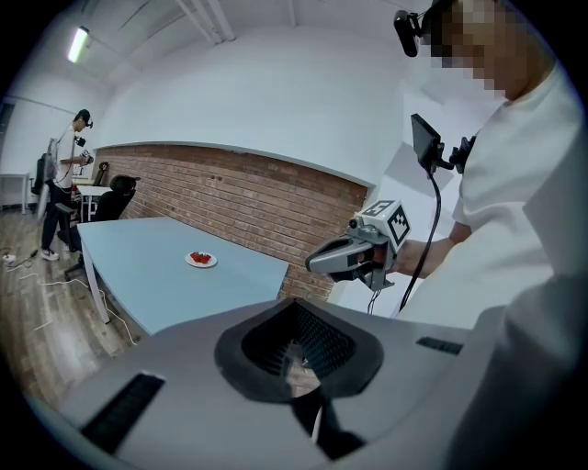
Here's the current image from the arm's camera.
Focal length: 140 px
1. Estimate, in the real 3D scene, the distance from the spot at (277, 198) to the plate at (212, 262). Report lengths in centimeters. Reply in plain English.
I'd say 57.9 cm.
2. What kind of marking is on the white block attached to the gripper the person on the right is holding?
Black-and-white square marker patterns
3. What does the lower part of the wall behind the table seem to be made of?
Reddish-brown brick
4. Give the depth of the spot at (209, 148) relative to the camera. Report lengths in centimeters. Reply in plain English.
Estimated at 92.4 cm.
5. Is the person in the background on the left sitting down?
No, that person is standing.
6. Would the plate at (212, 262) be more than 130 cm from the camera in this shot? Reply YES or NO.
NO
